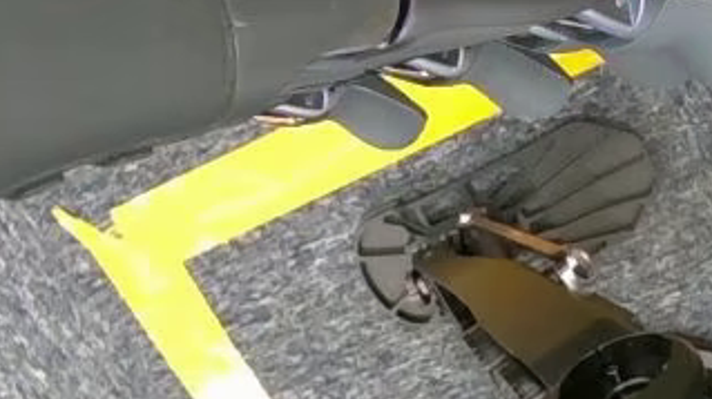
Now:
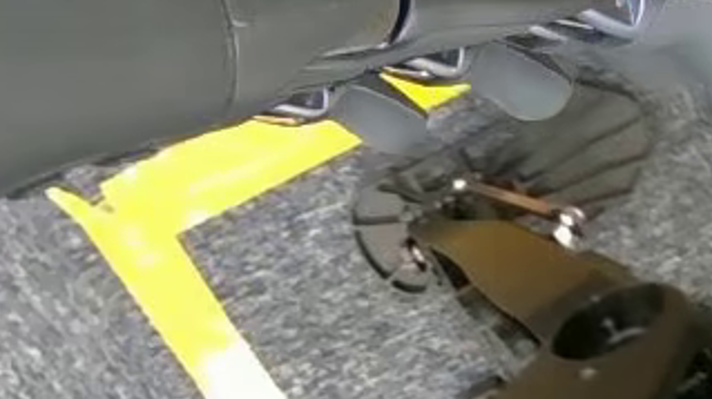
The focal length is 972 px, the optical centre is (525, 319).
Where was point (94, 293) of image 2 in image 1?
[100, 317]
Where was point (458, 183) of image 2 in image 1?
[463, 217]
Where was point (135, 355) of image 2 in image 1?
[139, 379]
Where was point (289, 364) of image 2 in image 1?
[291, 390]
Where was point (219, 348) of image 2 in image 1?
[223, 373]
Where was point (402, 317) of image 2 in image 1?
[406, 346]
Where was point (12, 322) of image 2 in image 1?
[18, 344]
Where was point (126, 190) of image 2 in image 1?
[135, 217]
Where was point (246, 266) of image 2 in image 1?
[252, 293]
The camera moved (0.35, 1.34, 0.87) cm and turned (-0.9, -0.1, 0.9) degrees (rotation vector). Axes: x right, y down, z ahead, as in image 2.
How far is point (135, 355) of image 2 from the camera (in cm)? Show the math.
In image 1: (139, 379)
Lens distortion: small
With the camera's turn undone = (139, 379) rotated by (0.9, 0.1, -0.9) degrees = (142, 370)
Shift in y = 370 - 355 = 15 px
Pixels from centre = 370 - 319 = 51 px
Depth = (focal length × move down - pixels from centre × move ahead) / shift = (972 × 1.34 - 51 × 0.87) / 15 = (1302.48 - 44.37) / 15 = 1258.11 / 15 = 83.9 cm
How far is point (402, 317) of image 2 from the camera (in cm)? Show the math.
In image 1: (406, 346)
Lens distortion: small
With the camera's turn undone = (406, 346) rotated by (0.9, 0.1, -0.9) degrees = (408, 333)
Shift in y = 333 - 317 = 16 px
Pixels from centre = 333 - 319 = 14 px
Depth = (focal length × move down - pixels from centre × move ahead) / shift = (972 × 1.34 - 14 × 0.87) / 16 = (1302.48 - 12.18) / 16 = 1290.3 / 16 = 80.6 cm
